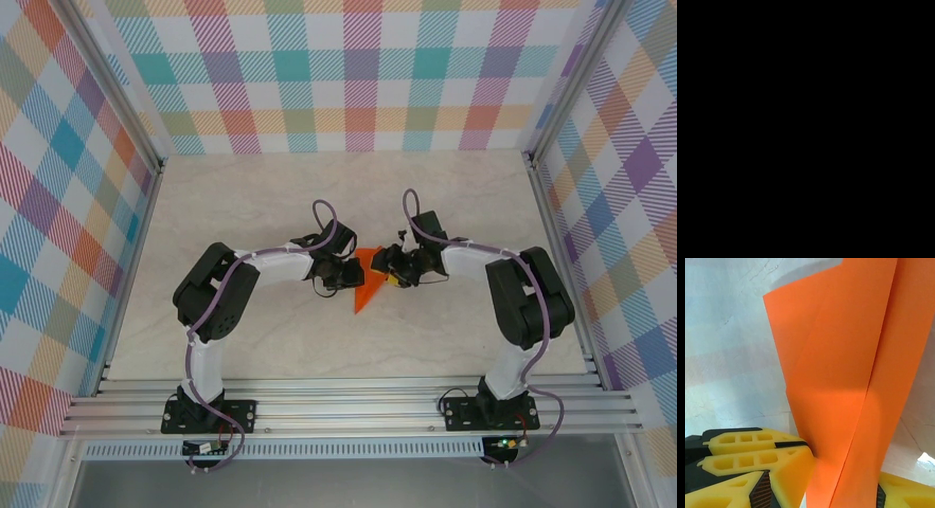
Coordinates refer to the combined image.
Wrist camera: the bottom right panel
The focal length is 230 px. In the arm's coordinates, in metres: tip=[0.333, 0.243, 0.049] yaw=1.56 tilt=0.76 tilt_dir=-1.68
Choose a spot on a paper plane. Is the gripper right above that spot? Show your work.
Paper plane: pixel (862, 344)
Spot straight below the gripper: (864, 445)
Offset right in the image ≈ -0.005 m
Offset up in the image ≈ 0.051 m
Image right, in the arm's axes = (cos(yaw), sin(yaw)) = (cos(1.56), sin(1.56)) = (0.011, 1.000)
Image up, in the arm's axes = (-sin(yaw), cos(yaw)) = (-1.000, 0.011)
Move = offset right × image right + offset up × image up = -0.005 × (0.011, 1.000) + 0.051 × (-1.000, 0.011) = (-0.051, -0.004) m
Target = tip + move = (0.333, 0.243) + (-0.051, -0.004) = (0.282, 0.239) m
Length of the move = √((-0.051)² + (-0.004)²) = 0.051 m
Lined up (within 0.02 m)? 0.051 ≥ 0.02, so no
